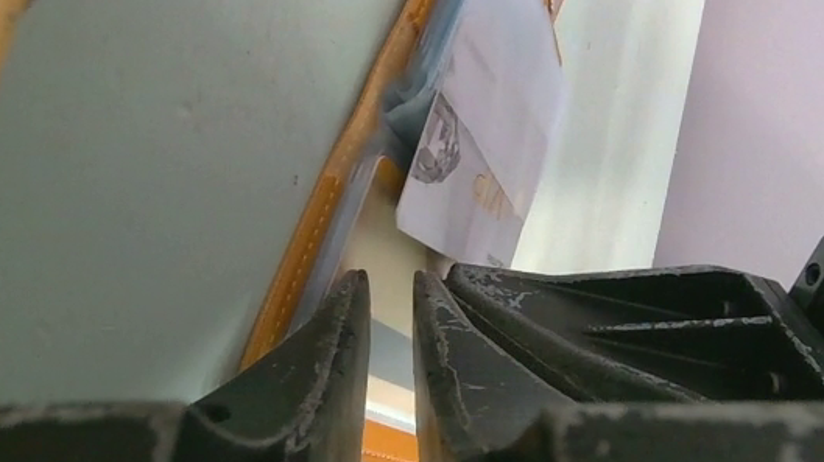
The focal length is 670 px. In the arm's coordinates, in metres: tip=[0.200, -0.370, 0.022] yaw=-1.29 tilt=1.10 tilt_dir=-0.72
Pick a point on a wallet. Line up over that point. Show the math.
Wallet: at (348, 237)
Where the gripper would land: (330, 270)
Gap right in the picture ≈ 0.002 m
Gap up in the picture ≈ 0.009 m
Picture right, in the arm's axes = (cos(yaw), sin(yaw)) = (cos(-1.29), sin(-1.29)) = (0.277, -0.961)
Picture up, in the arm's axes = (-sin(yaw), cos(yaw)) = (0.961, 0.277)
Move = gap right · picture right + gap up · picture up = 0.002 · (0.277, -0.961) + 0.009 · (0.961, 0.277) = (0.009, 0.001) m
Goal = tip + move = (0.200, -0.370) + (0.009, 0.001) = (0.209, -0.369) m
Length of the move = √(0.009² + 0.001²) = 0.009 m
Lined up before moving (within 0.02 m)? 0.009 < 0.02, so yes
